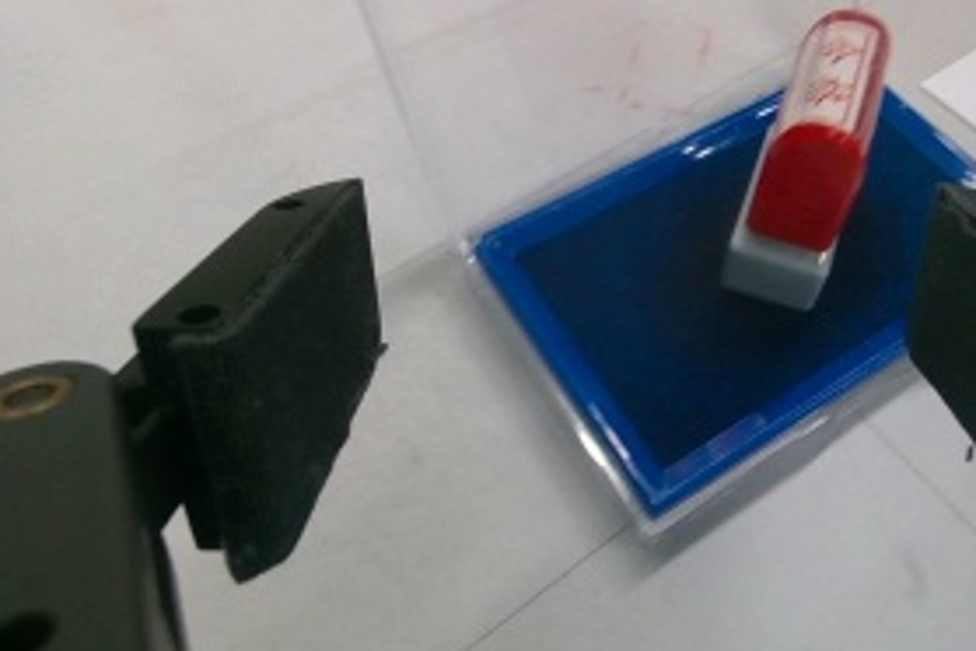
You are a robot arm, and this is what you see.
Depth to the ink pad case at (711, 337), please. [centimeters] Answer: About 18.3 cm.
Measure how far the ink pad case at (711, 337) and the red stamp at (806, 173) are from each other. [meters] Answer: That's roughly 0.049 m.
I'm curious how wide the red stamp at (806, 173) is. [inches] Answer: Just about 0.8 in.
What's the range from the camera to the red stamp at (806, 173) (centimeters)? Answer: Looks like 15.1 cm.
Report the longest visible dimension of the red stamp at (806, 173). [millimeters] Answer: I'd say 67 mm.
